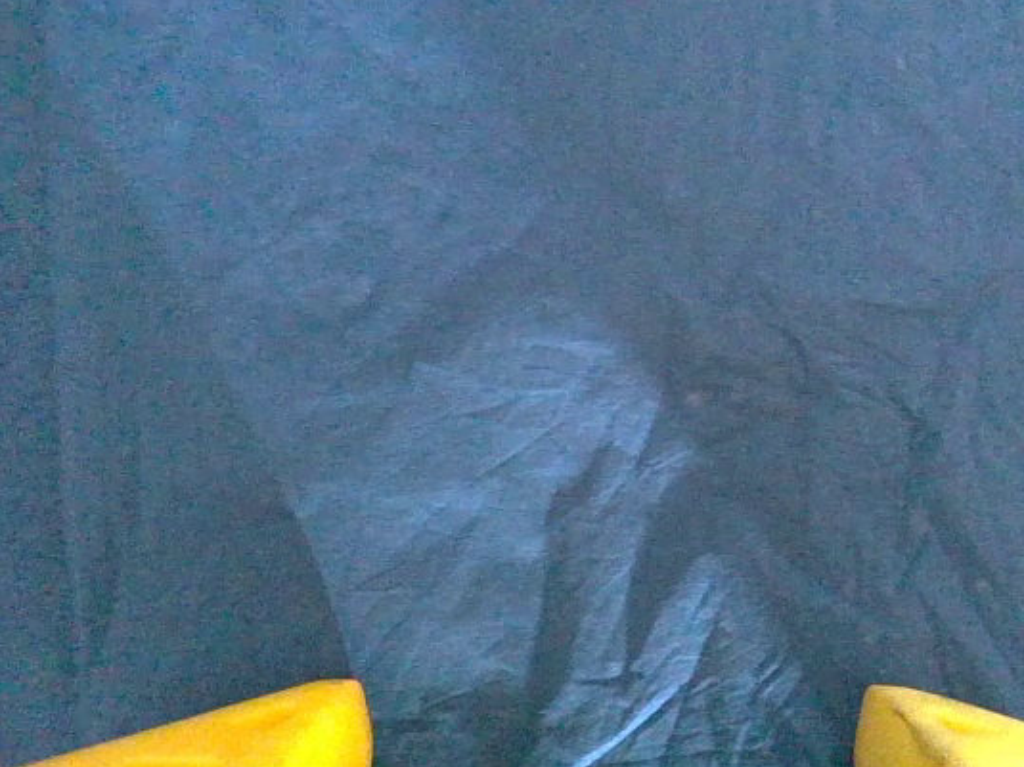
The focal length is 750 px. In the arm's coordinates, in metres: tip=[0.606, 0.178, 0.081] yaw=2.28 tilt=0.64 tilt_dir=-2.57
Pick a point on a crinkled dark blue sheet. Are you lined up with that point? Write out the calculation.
Crinkled dark blue sheet: at (611, 377)
Spot straight below the gripper: (617, 722)
Gap right in the image ≈ -0.001 m
Gap up in the image ≈ 0.043 m
Image right, in the arm's axes = (cos(yaw), sin(yaw)) = (cos(2.28), sin(2.28)) = (-0.651, 0.759)
Image up, in the arm's axes = (-sin(yaw), cos(yaw)) = (-0.759, -0.651)
Move = gap right × image right + gap up × image up = -0.001 × (-0.651, 0.759) + 0.043 × (-0.759, -0.651) = (-0.032, -0.029) m
Goal = tip + move = (0.606, 0.178) + (-0.032, -0.029) = (0.574, 0.149) m
Distance to move = √((-0.032)² + (-0.029)²) = 0.043 m
Lined up (within 0.02 m)? 0.043 ≥ 0.02, so no
